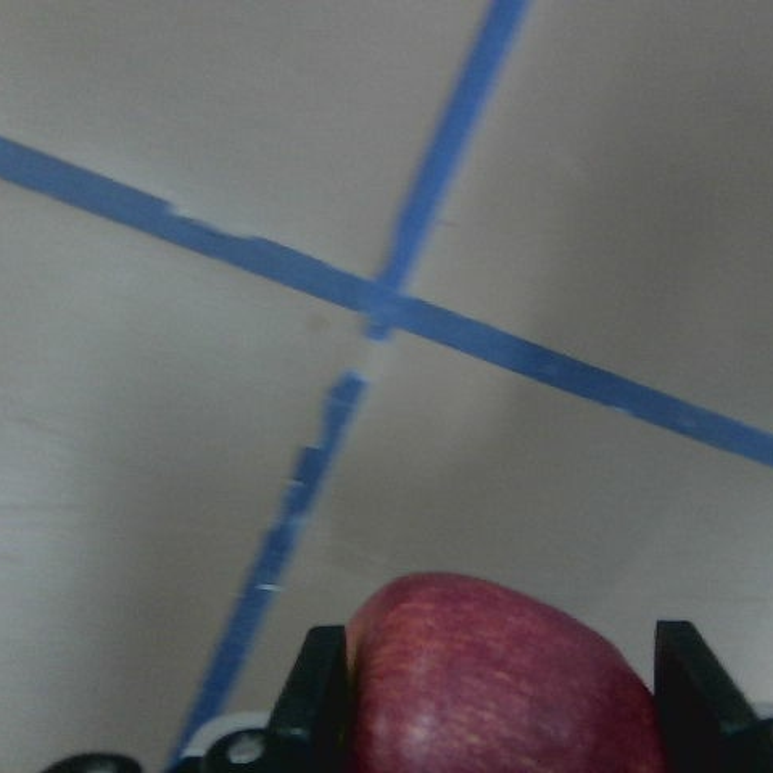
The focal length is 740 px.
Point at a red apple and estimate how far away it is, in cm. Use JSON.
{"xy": [475, 677], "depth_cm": 13.7}
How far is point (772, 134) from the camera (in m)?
0.22
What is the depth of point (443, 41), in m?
0.20
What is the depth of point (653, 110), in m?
0.21
